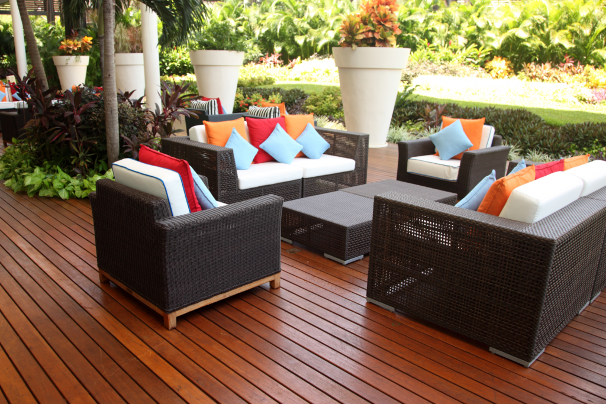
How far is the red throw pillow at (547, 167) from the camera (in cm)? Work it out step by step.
Edges: (535, 172), (564, 164)
Actual size ~ 17.0 cm
Size in pixels = sqrt((564 - 535)**2 + (172 - 164)**2) = 30 px
Focal length ~ 460 px
Distance from the camera = focal length * actual size / size in pixels = 460 * 17.0 / 30 = 260.7 cm
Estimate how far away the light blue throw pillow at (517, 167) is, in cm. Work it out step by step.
Edges: (524, 158), (509, 174)
Actual size ~ 13.3 cm
Size in pixels = sqrt((524 - 509)**2 + (174 - 158)**2) = 22 px
Distance from the camera = focal length * actual size / size in pixels = 460 * 13.3 / 22 = 278.1 cm
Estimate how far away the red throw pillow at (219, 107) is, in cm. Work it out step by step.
Edges: (202, 96), (222, 114)
Actual size ~ 40.4 cm
Size in pixels = sqrt((222 - 202)**2 + (114 - 96)**2) = 27 px
Distance from the camera = focal length * actual size / size in pixels = 460 * 40.4 / 27 = 688.3 cm
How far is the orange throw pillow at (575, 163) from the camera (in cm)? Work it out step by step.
Edges: (563, 163), (589, 155)
Actual size ~ 16.8 cm
Size in pixels = sqrt((589 - 563)**2 + (163 - 155)**2) = 27 px
Distance from the camera = focal length * actual size / size in pixels = 460 * 16.8 / 27 = 286.2 cm
